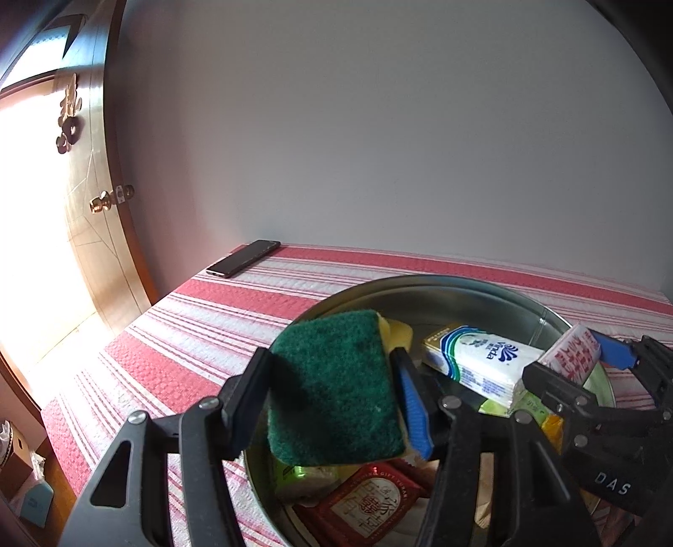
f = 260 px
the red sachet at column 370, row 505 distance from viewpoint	3.5 inches
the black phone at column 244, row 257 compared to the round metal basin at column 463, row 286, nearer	the round metal basin
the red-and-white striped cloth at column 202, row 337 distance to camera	9.2 inches
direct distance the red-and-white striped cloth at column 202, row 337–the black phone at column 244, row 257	7.4 inches
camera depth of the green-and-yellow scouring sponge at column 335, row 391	3.5 inches
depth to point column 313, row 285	12.1 inches
